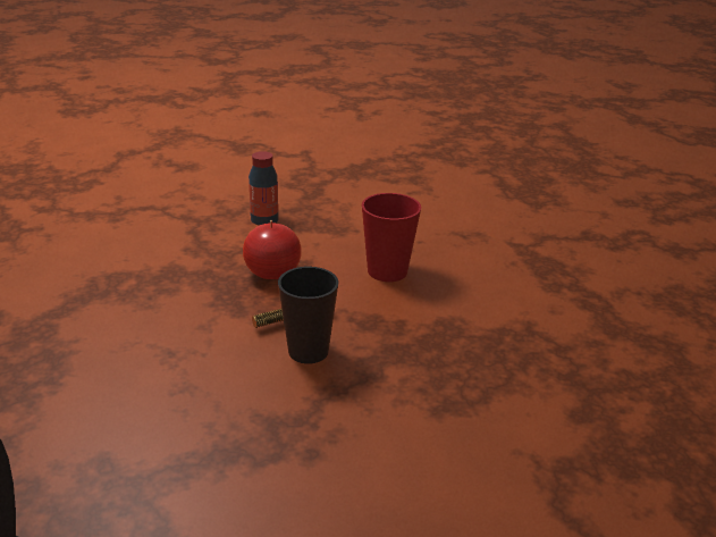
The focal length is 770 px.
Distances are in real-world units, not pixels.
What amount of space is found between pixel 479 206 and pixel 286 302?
0.507 metres

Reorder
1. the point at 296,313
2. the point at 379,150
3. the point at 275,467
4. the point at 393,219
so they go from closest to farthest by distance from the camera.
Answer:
the point at 275,467 → the point at 296,313 → the point at 393,219 → the point at 379,150

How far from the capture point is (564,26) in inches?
90.21

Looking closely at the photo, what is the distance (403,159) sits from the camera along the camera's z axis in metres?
1.389

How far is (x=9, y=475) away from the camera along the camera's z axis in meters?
0.580

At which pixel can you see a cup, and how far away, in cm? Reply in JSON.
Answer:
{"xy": [389, 234], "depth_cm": 98.1}

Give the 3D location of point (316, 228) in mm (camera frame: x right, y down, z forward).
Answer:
(-63, -60, 1152)

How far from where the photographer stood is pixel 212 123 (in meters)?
1.514

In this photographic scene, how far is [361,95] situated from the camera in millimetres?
1685

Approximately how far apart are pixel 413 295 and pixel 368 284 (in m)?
0.064

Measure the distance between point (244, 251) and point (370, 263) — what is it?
16.8cm

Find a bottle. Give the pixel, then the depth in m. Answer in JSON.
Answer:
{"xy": [263, 189], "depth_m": 1.123}

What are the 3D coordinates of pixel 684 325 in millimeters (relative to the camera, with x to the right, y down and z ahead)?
(411, 71, 964)

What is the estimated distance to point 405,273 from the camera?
40.78 inches

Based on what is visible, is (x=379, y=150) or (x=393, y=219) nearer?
(x=393, y=219)

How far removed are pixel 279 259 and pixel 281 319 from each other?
0.093 meters

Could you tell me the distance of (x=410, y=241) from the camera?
1.002m

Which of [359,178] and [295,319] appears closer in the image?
[295,319]

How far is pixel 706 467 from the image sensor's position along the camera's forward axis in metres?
0.754
